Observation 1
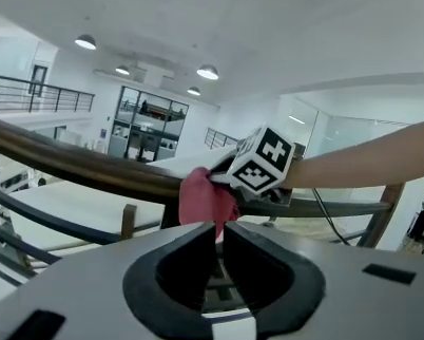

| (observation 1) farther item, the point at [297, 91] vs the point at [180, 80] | The point at [180, 80]. |
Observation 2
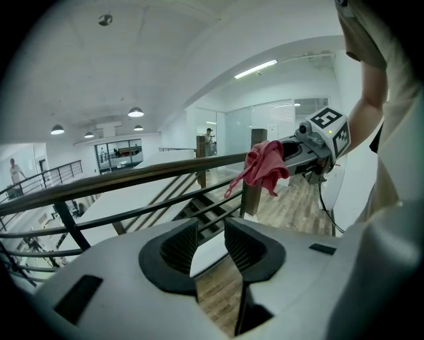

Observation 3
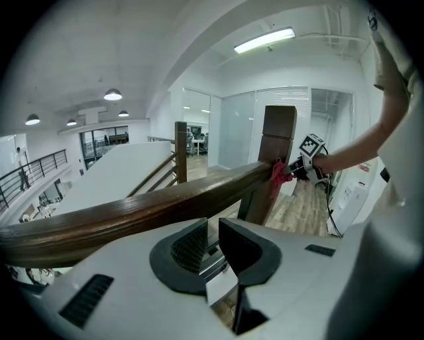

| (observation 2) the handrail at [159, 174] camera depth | 0.5 m. |
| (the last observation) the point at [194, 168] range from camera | 3.4 m. |
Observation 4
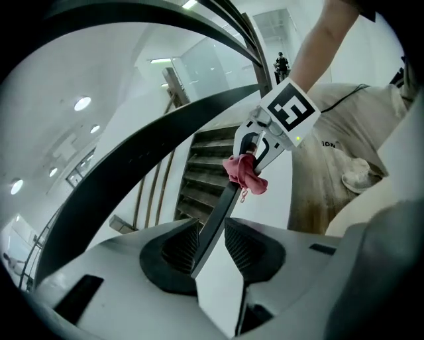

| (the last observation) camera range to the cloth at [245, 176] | 0.2 m. |
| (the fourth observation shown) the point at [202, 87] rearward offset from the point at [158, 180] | 1.5 m. |
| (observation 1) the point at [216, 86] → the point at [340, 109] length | 5.4 m. |
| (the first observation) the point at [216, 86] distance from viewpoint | 6.8 m. |
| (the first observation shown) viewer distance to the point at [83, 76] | 5.0 m. |
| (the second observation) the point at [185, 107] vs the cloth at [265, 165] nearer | The cloth at [265, 165]. |
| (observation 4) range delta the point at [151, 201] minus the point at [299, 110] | 1.3 m. |
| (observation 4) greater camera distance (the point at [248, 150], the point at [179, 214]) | The point at [179, 214]. |
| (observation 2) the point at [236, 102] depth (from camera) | 3.3 m. |
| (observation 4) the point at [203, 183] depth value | 1.4 m. |
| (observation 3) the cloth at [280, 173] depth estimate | 0.4 m. |
